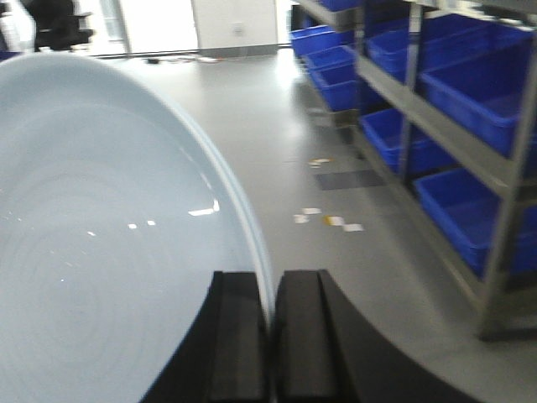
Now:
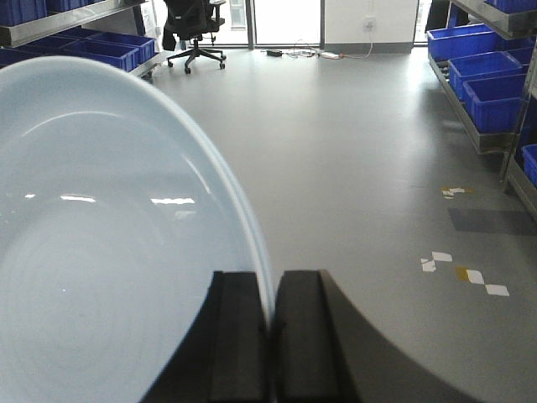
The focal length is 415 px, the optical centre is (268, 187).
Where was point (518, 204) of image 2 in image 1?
[366, 165]
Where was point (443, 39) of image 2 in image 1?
[301, 38]
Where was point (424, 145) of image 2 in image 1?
[295, 129]
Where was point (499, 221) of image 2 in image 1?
[354, 178]
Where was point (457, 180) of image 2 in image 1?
[322, 152]
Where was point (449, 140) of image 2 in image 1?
[315, 123]
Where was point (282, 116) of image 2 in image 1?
hidden
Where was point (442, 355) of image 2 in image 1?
hidden
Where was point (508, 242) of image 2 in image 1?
[361, 192]
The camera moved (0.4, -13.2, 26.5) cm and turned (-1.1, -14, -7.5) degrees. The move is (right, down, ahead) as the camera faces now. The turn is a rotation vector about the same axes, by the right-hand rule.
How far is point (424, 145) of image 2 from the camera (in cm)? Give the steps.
Match in image 1: (295, 129)
Lens distortion: small
Corrected for the turn = (295, 129) rotated by (1.1, 14, 7.5) degrees = (409, 129)
Parallax in y = 129 - 145 = -16 px
Pixels from centre = 129 - 187 = -58 px
Depth = (focal length * move down - pixels from centre * move ahead) / parallax = (415 * (-13.2) - (-58) * 26.5) / (-16) = (-5478 - (-1537)) / (-16) = -3941 / (-16) = 246.3 cm
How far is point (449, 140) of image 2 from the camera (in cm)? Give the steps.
Match in image 1: (315, 123)
Lens distortion: small
Corrected for the turn = (315, 123) rotated by (1.1, 14, 7.5) degrees = (432, 125)
Parallax in x = 432 - 449 = -17 px
Pixels from centre = 432 - 268 = 164 px
Depth = (focal length * move right - pixels from centre * move ahead) / parallax = (415 * 0.4 - 164 * 26.5) / (-17) = (166 - 4346) / (-17) = -4180 / (-17) = 245.9 cm
